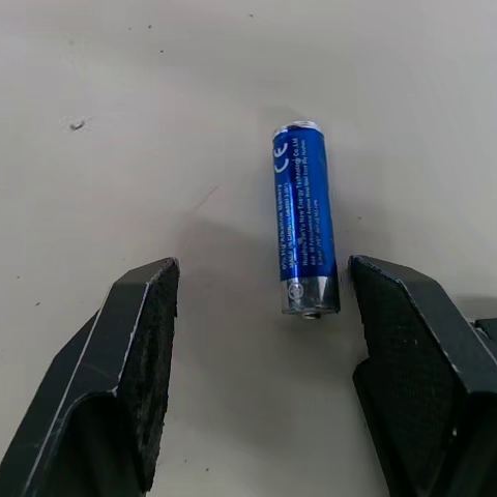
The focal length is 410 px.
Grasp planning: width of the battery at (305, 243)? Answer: 0.013m.
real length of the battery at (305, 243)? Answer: 0.051m.
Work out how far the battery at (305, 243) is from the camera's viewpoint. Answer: 0.097m.
